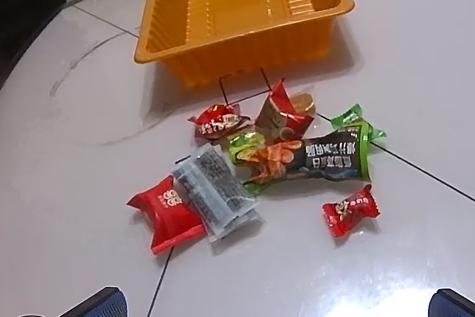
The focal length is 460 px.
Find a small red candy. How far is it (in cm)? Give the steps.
Pixel: (177, 223)
Endpoints: (151, 188), (180, 243)
Apparent span = √((180 - 151)² + (243 - 188)²) = 62 px
Physical span ≈ 5.1 cm
Depth = focal length · physical span / apparent span = 460 · 5.1 / 62 = 37.8 cm
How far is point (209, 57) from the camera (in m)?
0.45
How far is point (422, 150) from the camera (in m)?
0.38
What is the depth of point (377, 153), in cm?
38.5
